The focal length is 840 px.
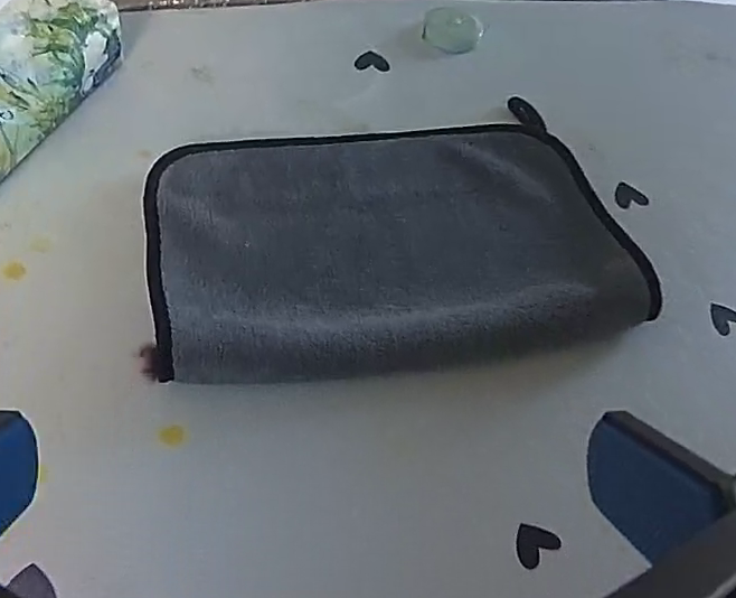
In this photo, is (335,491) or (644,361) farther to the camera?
(644,361)

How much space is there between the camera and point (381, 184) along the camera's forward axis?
21.42 inches

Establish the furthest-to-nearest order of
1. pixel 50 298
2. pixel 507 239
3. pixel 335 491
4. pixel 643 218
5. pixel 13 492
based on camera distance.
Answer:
pixel 643 218 > pixel 507 239 > pixel 50 298 > pixel 335 491 > pixel 13 492

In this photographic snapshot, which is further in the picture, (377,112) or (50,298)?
(377,112)

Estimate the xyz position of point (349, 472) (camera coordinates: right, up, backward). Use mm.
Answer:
(-9, -90, -429)

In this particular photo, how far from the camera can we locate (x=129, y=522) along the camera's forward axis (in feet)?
1.299

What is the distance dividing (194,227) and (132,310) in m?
0.065

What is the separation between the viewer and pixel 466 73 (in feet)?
2.112

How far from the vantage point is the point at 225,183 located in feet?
1.733

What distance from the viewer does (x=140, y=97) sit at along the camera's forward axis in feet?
1.909

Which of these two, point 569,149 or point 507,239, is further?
point 569,149

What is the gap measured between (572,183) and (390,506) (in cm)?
26.5

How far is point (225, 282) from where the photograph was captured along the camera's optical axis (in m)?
0.476

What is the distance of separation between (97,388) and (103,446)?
0.037m

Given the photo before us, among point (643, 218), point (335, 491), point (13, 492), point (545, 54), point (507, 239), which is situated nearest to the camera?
point (13, 492)

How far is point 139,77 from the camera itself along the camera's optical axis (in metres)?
0.596

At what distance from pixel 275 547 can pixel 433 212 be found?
240 mm

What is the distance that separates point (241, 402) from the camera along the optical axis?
446mm

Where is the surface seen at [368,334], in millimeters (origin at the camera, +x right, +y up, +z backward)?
(0, -19, -458)

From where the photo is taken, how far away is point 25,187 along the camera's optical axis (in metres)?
0.518

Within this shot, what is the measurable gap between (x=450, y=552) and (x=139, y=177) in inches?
12.30

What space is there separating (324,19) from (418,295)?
0.297m

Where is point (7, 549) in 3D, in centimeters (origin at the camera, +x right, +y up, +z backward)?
(-17.7, -12.8, -37.6)
